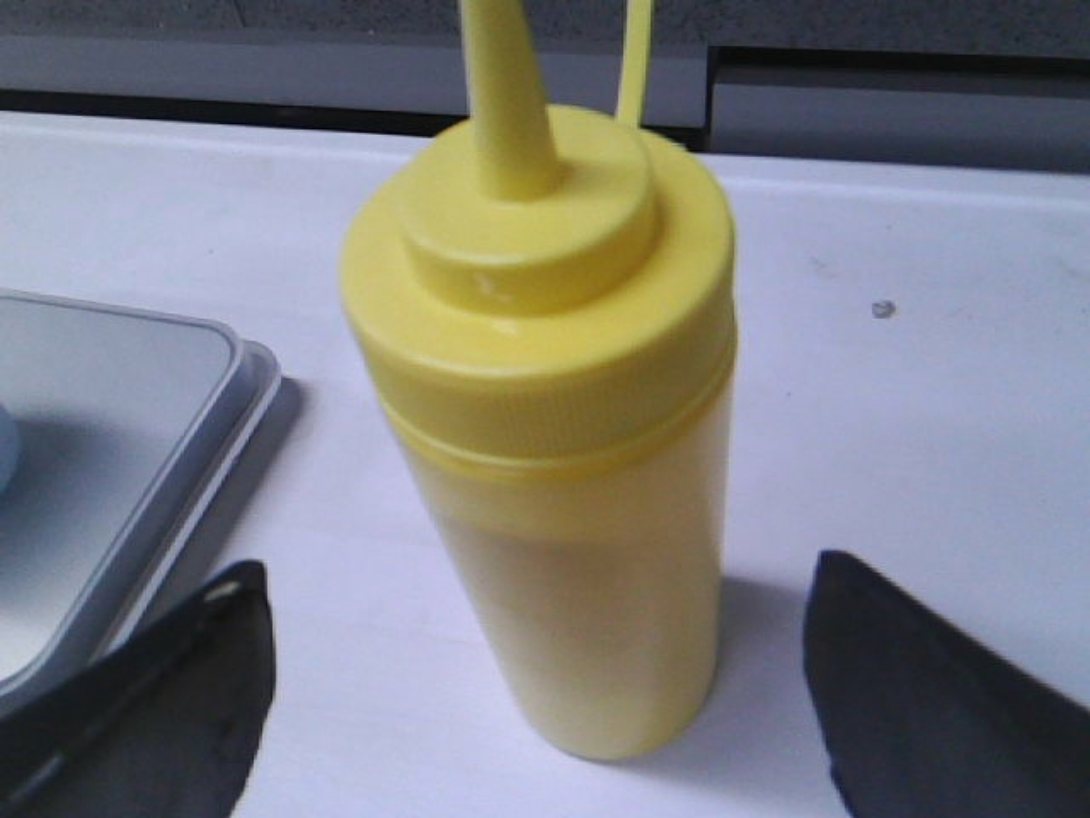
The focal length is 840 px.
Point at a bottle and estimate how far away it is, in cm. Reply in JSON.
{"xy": [539, 271], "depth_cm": 11.2}
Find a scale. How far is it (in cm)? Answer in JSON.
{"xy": [133, 404], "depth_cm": 29.2}
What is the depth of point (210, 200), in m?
0.424
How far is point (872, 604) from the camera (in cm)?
9.6
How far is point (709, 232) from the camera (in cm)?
12.4
